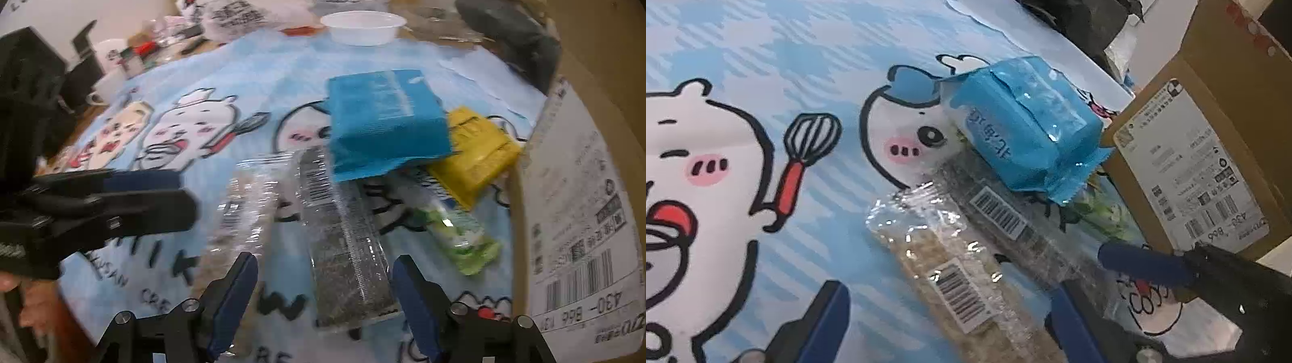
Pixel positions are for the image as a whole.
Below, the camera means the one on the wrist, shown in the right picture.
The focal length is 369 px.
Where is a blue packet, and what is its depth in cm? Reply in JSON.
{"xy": [1025, 131], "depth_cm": 18.1}
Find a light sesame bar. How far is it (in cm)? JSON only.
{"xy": [983, 318], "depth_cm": 16.0}
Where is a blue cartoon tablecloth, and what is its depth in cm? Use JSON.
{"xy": [713, 36], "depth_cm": 19.1}
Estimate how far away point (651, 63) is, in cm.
15.7
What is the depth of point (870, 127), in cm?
20.2
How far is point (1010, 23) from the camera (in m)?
0.394
